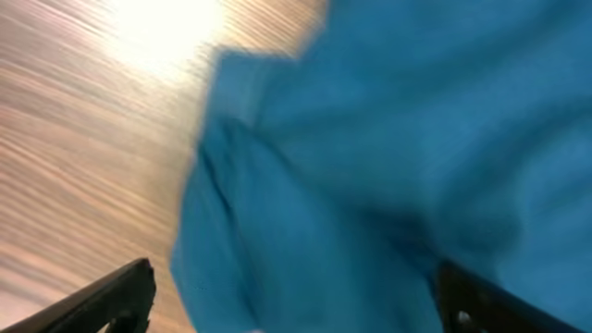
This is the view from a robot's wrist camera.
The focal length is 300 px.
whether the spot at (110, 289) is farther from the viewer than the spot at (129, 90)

no

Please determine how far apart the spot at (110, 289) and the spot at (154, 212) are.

15.5 cm

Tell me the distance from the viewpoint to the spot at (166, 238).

22.2 cm

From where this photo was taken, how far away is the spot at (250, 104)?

20.7 cm

